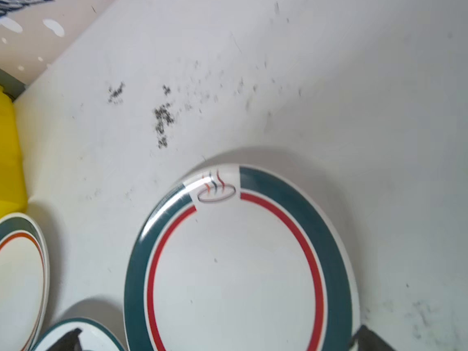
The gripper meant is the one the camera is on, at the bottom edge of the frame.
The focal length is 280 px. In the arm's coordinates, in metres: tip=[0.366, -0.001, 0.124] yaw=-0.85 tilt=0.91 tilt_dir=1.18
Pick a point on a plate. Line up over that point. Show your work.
Plate: at (241, 309)
Where the gripper would land: (298, 313)
Offset right in the picture ≈ -0.042 m
Offset up in the picture ≈ 0.001 m
Picture right, in the arm's axes = (cos(yaw), sin(yaw)) = (cos(-0.85), sin(-0.85)) = (0.660, -0.751)
Picture up, in the arm's axes = (-sin(yaw), cos(yaw)) = (0.751, 0.660)
Move = offset right × picture right + offset up × picture up = -0.042 × (0.660, -0.751) + 0.001 × (0.751, 0.660) = (-0.027, 0.032) m
Target = tip + move = (0.366, -0.001) + (-0.027, 0.032) = (0.339, 0.031) m
Length of the move = √((-0.027)² + 0.032²) = 0.042 m
Lined up already (within 0.02 m)? 0.042 ≥ 0.02, so no
